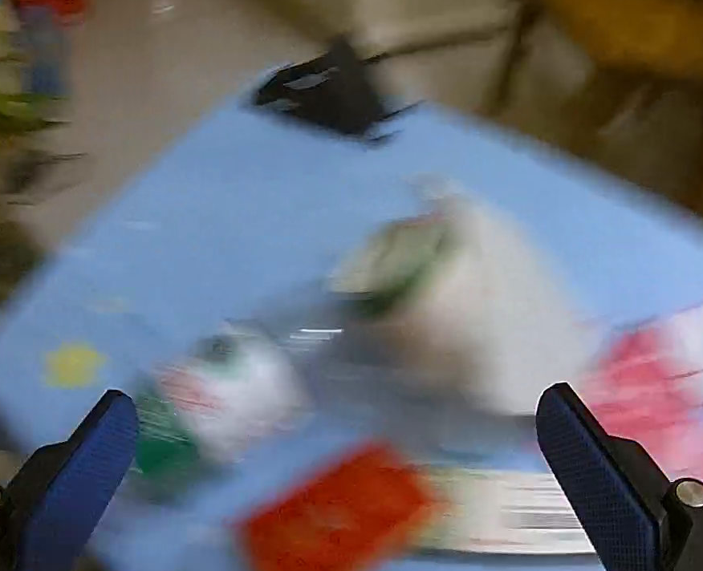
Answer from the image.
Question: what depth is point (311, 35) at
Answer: About 1.424 meters.

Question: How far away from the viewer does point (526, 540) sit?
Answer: About 0.215 meters.

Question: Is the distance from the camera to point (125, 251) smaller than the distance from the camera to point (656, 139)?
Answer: Yes.

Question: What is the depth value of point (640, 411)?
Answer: About 0.282 meters.

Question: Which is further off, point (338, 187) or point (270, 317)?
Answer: Point (338, 187).

